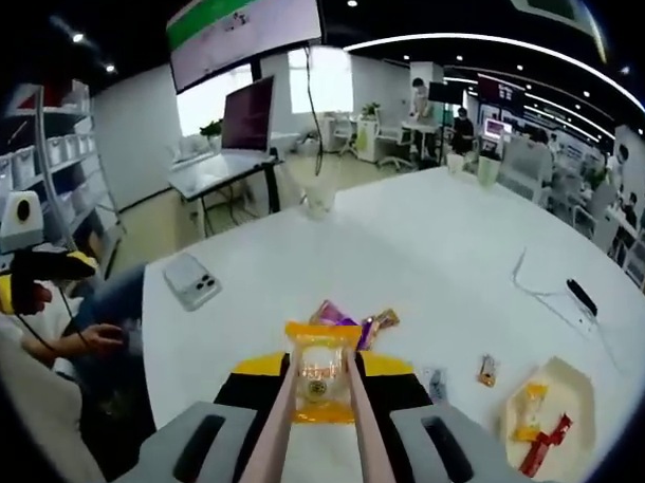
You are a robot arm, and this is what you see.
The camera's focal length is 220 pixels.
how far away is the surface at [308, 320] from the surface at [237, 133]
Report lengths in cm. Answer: 64.5 cm
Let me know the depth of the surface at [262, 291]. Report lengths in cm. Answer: 32.3 cm
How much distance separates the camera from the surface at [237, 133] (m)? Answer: 0.642 m
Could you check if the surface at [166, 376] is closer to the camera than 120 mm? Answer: No
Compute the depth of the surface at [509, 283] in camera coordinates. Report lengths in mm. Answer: 286 mm
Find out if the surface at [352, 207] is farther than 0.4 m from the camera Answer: Yes
